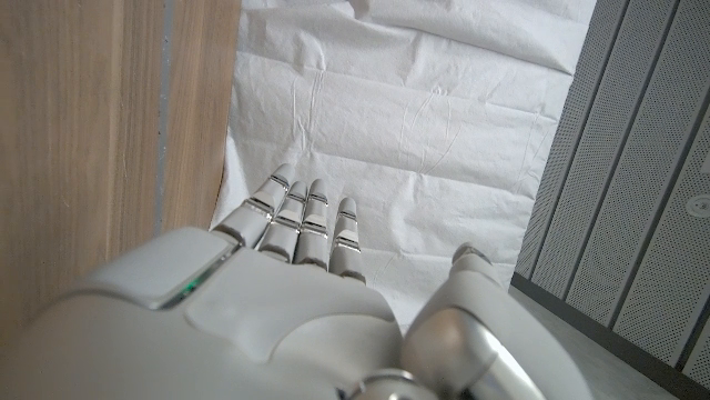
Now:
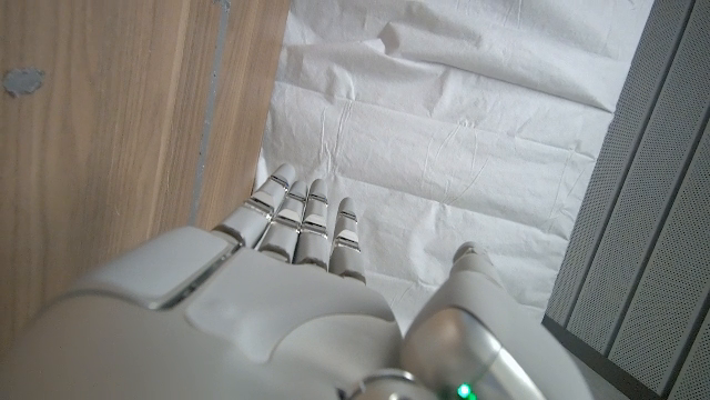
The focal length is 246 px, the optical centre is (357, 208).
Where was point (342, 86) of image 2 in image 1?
[311, 54]
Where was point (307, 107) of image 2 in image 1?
[274, 79]
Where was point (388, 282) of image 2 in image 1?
[372, 255]
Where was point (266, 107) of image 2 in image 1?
[230, 80]
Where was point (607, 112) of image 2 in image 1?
[568, 75]
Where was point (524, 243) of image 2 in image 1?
[496, 206]
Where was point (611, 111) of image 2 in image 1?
[571, 74]
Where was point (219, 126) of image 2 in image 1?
[177, 101]
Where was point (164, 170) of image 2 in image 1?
[118, 153]
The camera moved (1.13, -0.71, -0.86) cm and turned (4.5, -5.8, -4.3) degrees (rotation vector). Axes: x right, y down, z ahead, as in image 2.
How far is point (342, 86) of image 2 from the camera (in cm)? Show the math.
Match in image 1: (311, 54)
Lens distortion: small, but non-square pixels can throw off triangulation
Depth by eye ≈ 60.6 cm
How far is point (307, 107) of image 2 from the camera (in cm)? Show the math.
Match in image 1: (274, 79)
Lens distortion: small, but non-square pixels can throw off triangulation
Depth by eye ≈ 60.8 cm
